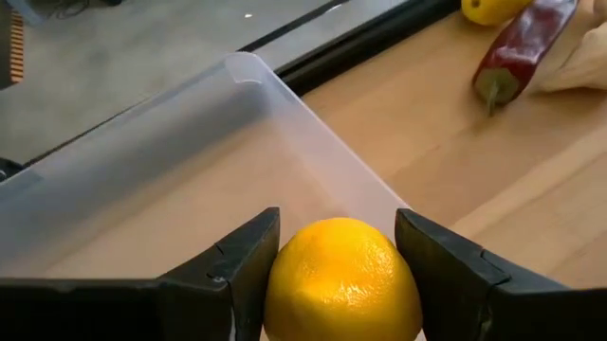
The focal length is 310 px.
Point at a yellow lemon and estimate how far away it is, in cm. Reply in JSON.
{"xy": [342, 278], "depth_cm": 7.4}
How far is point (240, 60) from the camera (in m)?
0.185
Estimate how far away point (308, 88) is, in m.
0.246
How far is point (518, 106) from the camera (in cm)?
21.2
